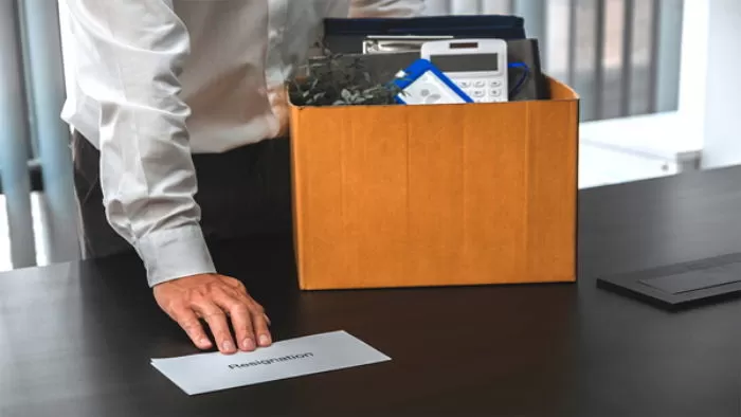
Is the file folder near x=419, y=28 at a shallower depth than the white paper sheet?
No

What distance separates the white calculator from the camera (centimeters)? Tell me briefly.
198 centimetres or so.

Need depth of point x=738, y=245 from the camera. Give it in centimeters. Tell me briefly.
The camera is 210 centimetres from point x=738, y=245.

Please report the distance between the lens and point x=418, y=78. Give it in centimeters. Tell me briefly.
Approximately 196 centimetres.

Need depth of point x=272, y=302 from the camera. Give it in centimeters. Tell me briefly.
Roughly 189 centimetres.

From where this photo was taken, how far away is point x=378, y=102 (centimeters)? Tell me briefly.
Looks like 192 centimetres.

